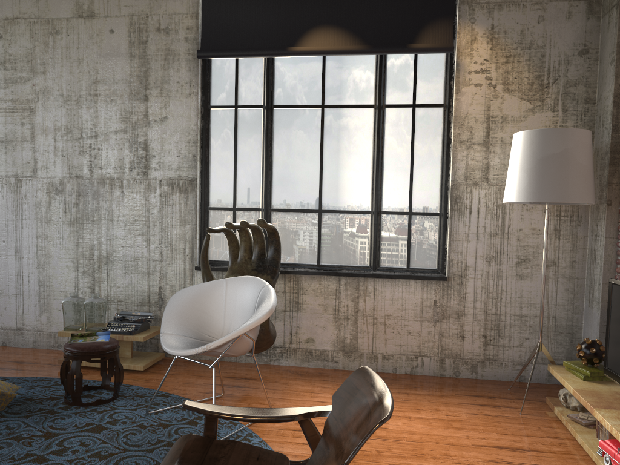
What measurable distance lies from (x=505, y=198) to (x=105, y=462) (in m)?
3.51

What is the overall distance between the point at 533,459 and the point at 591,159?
2292mm

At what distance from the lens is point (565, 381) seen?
13.0 ft

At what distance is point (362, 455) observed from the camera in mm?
3445

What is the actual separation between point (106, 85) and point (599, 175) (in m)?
4.83

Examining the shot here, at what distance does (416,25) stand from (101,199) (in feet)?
11.8

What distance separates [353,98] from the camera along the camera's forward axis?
528 centimetres

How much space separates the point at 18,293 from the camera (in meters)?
5.86

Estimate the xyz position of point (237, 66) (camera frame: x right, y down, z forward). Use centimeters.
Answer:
(-74, -185, 543)

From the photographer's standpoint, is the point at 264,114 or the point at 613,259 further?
the point at 264,114

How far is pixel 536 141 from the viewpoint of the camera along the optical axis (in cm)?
415

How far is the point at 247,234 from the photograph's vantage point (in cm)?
496

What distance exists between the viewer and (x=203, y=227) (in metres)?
5.56

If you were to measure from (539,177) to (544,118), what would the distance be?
1086 millimetres

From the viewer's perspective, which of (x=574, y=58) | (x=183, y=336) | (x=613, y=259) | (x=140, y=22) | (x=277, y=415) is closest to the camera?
(x=277, y=415)

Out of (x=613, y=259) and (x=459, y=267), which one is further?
(x=459, y=267)

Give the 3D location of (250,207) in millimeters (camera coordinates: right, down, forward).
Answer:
(-605, -435, 5501)

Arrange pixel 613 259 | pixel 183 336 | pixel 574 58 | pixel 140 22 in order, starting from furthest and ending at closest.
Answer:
1. pixel 140 22
2. pixel 574 58
3. pixel 613 259
4. pixel 183 336

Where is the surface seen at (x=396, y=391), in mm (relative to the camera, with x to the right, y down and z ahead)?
(760, 1247, 4725)

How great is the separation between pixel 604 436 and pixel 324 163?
331cm

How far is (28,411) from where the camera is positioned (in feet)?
13.3

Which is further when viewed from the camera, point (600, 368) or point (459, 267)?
point (459, 267)

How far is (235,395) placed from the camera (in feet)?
14.8
